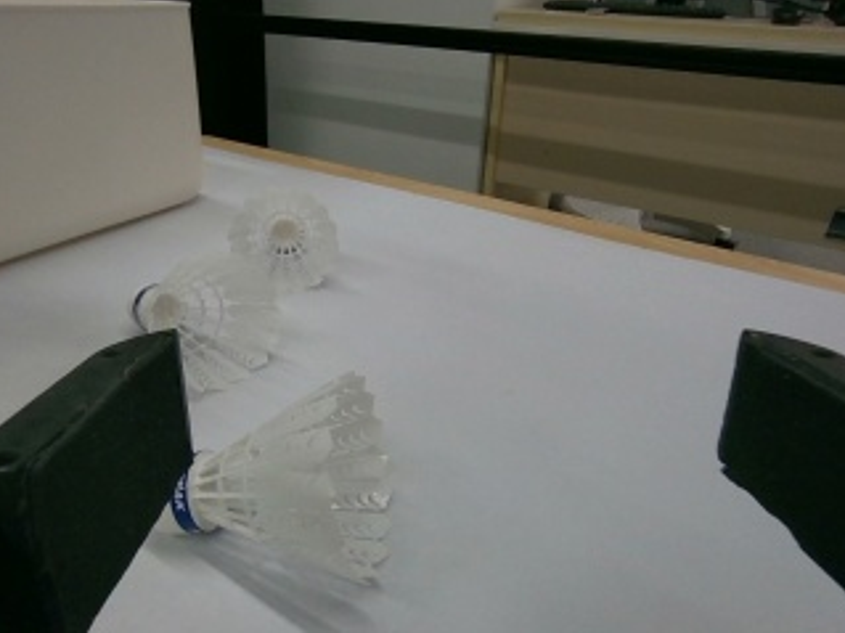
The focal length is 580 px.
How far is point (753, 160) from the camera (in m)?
1.227
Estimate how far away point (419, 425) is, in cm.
24.5
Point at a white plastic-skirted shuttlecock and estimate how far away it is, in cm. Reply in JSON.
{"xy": [213, 297], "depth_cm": 28.0}
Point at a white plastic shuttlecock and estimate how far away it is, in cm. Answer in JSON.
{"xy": [284, 229], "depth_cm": 33.8}
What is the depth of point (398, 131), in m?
1.635
